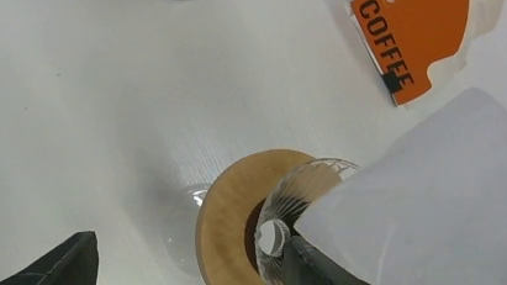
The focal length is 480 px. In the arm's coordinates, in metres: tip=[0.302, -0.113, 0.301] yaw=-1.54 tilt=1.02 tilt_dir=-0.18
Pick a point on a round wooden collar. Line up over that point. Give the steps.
Round wooden collar: at (233, 201)
Spot straight below the gripper: (86, 244)
Gap right in the picture ≈ 0.077 m
Gap up in the picture ≈ 0.029 m
Picture right, in the arm's axes = (cos(yaw), sin(yaw)) = (cos(-1.54), sin(-1.54)) = (0.031, -1.000)
Picture up, in the arm's axes = (-sin(yaw), cos(yaw)) = (1.000, 0.031)
Move = gap right × picture right + gap up × picture up = 0.077 × (0.031, -1.000) + 0.029 × (1.000, 0.031) = (0.031, -0.076) m
Target = tip + move = (0.302, -0.113) + (0.031, -0.076) = (0.333, -0.189) m
Distance to move = √(0.031² + (-0.076)²) = 0.082 m
Lined up already (within 0.02 m)? 0.082 ≥ 0.02, so no
